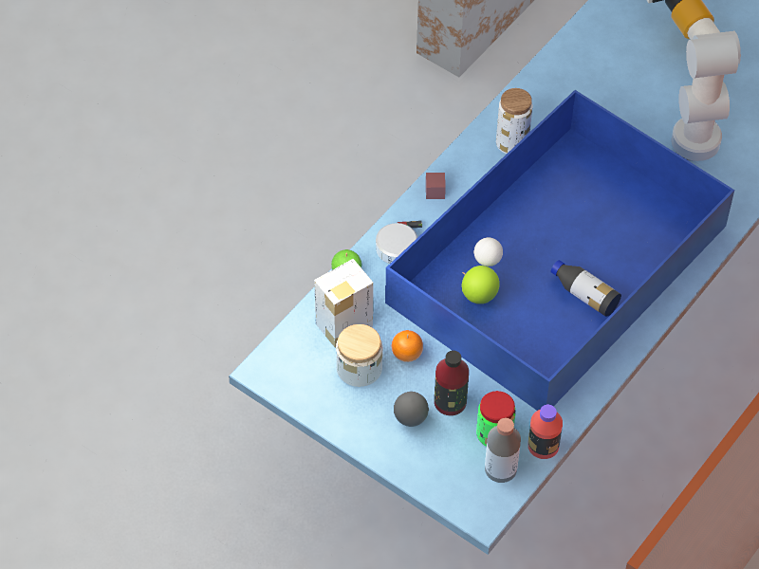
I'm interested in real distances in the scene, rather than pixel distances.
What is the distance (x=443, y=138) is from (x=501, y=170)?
1030mm

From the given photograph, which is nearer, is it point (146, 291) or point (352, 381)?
point (352, 381)

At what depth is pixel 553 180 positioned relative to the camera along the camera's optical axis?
4.25 m

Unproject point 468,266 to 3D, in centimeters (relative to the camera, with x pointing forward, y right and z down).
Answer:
(412.0, 17.8, -3.7)

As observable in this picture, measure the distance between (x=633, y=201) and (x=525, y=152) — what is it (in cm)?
24.5

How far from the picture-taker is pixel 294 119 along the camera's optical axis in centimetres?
520.1

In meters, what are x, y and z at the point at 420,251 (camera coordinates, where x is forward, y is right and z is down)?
(4.053, 0.081, -0.064)

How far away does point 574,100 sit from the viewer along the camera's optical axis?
13.963 feet

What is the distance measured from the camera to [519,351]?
4002mm

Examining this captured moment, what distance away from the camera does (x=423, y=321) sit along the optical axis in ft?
13.15

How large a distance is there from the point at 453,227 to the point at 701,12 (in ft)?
2.48

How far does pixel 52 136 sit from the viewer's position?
16.935ft

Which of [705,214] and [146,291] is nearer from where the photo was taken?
[705,214]

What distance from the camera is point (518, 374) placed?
152.91 inches

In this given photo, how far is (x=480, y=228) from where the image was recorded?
164.38 inches

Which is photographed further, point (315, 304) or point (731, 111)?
point (731, 111)

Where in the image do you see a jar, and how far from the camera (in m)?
(493, 412), 3.800 m

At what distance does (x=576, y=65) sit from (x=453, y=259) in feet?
1.93
